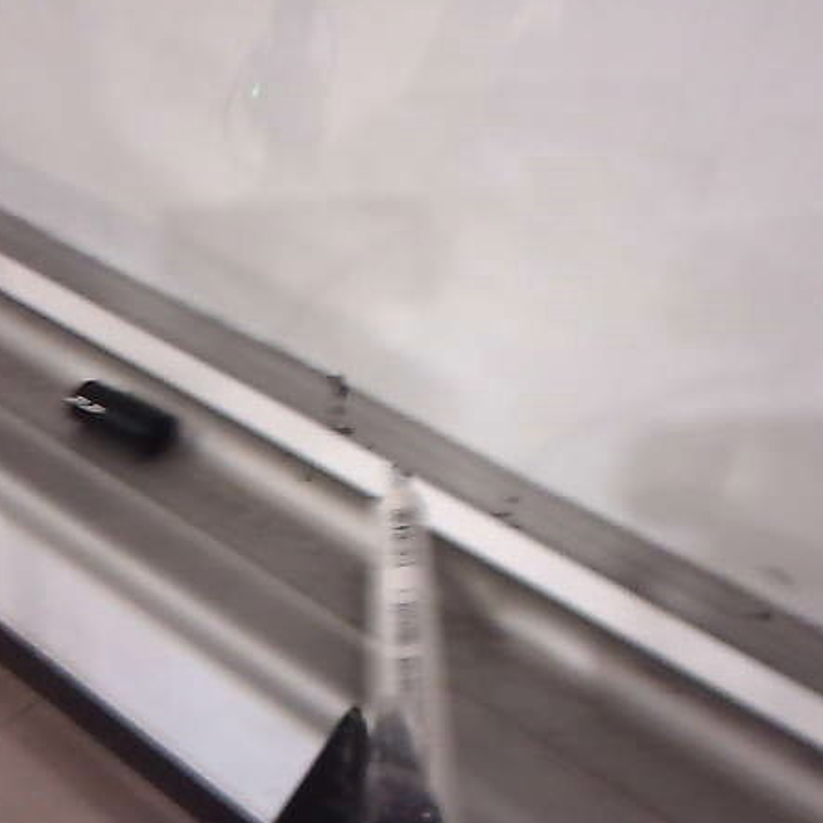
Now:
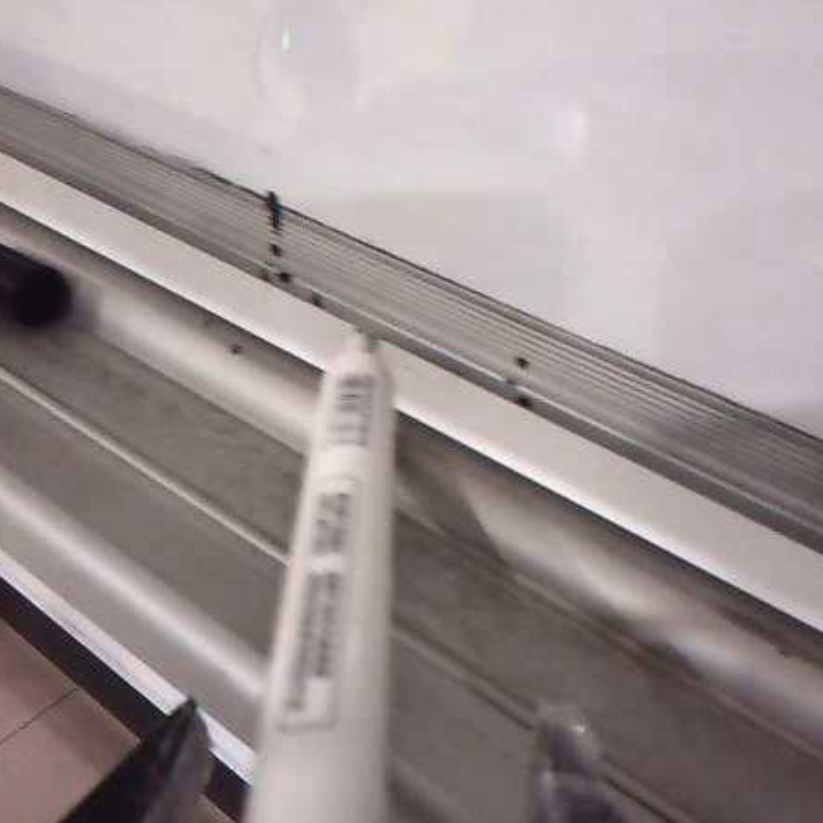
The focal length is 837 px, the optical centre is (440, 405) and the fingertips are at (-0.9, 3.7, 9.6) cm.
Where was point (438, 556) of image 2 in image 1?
[459, 629]
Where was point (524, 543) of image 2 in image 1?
[515, 620]
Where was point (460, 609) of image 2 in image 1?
[475, 666]
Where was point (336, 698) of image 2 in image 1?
[430, 730]
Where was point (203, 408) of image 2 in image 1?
[286, 522]
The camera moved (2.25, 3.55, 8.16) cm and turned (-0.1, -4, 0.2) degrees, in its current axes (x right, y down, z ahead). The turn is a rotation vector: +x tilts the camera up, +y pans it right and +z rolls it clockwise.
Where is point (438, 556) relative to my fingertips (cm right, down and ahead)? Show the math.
Same point in image 1: (459, 629)
Lens distortion: small
Without the rotation = (459, 629) rotated by (0.1, 4, -0.2) degrees = (518, 628)
Disparity in x = 518 - 438 = 80 px
Pixels from centre = 518 - 440 = 78 px
Depth = (focal length * move right - pixels from centre * move ahead) / disparity = (837 * 2.25 - 78 * 8.16) / 80 = (1883.25 - 636.48) / 80 = 1246.77 / 80 = 15.6 cm
Right of the camera = (x - centre x) * depth / focal length = (438 - 440) * 15.6 / 837 = 0.0 cm
Down from the camera = (y - centre y) * depth / focal length = (556 - 405) * 15.6 / 837 = 2.8 cm
From the fingertips = (right, down, depth) - fingertips = (0.0, 2.8, 15.6) - (-0.9, 3.7, 9.6) = (0.9, -0.9, 6.0) cm
Between the fingers? no
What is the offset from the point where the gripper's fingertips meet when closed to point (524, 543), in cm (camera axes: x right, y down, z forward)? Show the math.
Same point in image 1: (515, 620)
Lens distortion: small
Without the rotation = (515, 620) rotated by (0.1, 4, -0.2) degrees = (575, 620)
Disparity in y = 620 - 543 = 77 px
Pixels from centre = 620 - 405 = 215 px
Depth = (focal length * move down - pixels from centre * move ahead) / disparity = (837 * 3.55 - 215 * 8.16) / 77 = (2971.35 - 1754.4) / 77 = 1216.95 / 77 = 15.8 cm
Right of the camera = (x - centre x) * depth / focal length = (524 - 440) * 15.8 / 837 = 1.6 cm
Down from the camera = (y - centre y) * depth / focal length = (543 - 405) * 15.8 / 837 = 2.6 cm
From the fingertips = (right, down, depth) - fingertips = (1.6, 2.6, 15.8) - (-0.9, 3.7, 9.6) = (2.5, -1.1, 6.2) cm
Between the fingers? no
